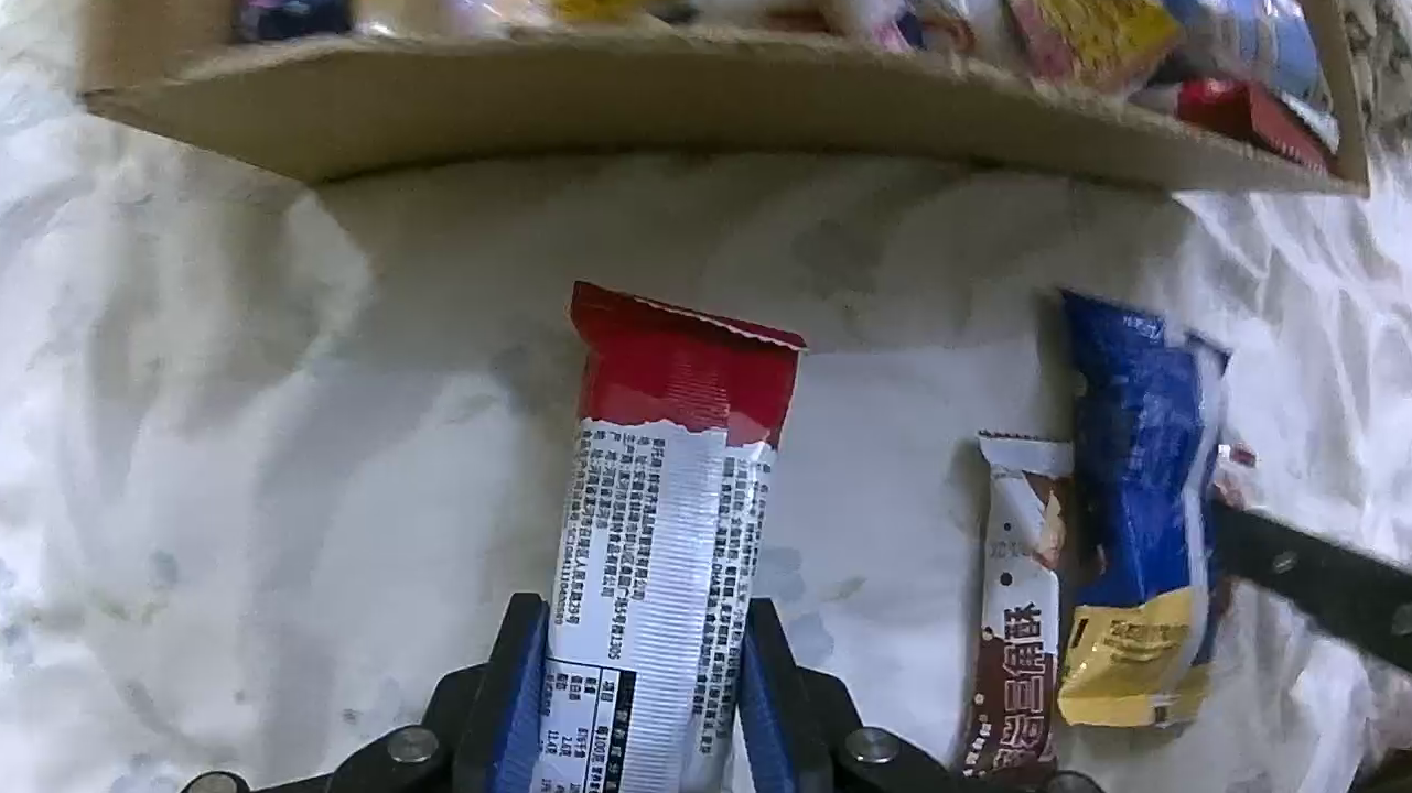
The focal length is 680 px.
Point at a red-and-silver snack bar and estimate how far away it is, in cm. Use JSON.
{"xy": [668, 554], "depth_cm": 10.7}
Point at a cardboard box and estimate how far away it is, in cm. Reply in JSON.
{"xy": [636, 100], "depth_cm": 10.3}
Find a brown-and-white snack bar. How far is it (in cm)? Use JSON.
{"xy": [1021, 611], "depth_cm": 13.3}
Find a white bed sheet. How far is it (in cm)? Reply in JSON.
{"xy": [195, 456], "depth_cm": 13.2}
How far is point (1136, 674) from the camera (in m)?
0.126
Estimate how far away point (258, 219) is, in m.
0.141
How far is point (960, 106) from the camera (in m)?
0.094
